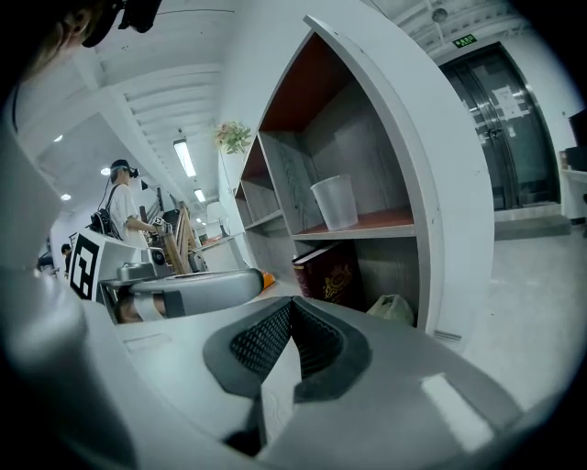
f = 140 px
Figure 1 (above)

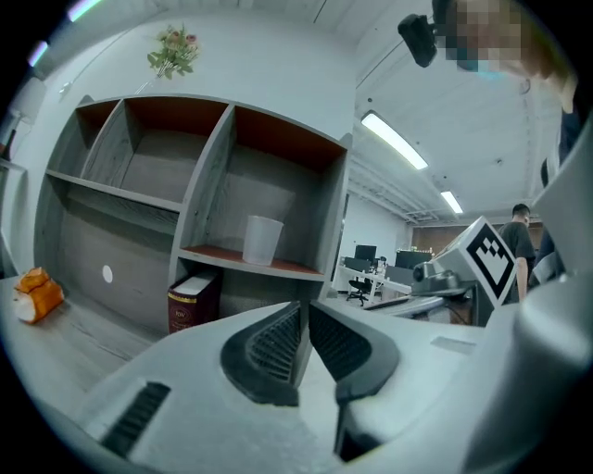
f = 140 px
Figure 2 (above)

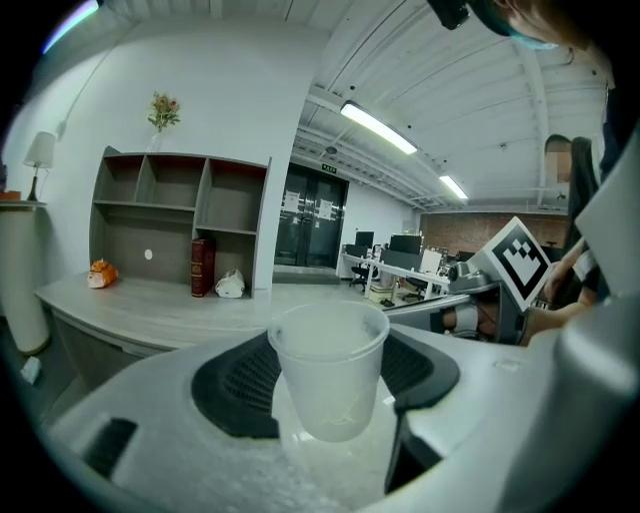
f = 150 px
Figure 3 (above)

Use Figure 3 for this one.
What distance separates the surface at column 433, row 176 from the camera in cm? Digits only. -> 280.7
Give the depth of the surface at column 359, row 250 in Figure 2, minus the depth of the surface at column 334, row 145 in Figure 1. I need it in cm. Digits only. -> 282.3
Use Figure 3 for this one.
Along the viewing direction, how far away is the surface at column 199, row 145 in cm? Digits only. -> 51.2
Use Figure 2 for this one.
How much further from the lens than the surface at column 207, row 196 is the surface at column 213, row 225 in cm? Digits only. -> 6.5
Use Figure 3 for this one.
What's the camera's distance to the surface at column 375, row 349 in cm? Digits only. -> 5.9
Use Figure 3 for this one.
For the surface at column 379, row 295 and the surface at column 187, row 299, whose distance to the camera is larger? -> surface at column 379, row 295
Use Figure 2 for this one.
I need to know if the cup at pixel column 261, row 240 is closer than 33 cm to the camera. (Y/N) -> Y
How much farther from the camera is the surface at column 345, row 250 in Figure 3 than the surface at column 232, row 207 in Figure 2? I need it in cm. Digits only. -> 353.7
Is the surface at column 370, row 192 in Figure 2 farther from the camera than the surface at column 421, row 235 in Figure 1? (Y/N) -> Y
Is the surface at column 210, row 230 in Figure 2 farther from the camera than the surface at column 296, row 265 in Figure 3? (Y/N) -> N
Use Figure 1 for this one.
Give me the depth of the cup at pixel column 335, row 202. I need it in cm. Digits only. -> 20.2
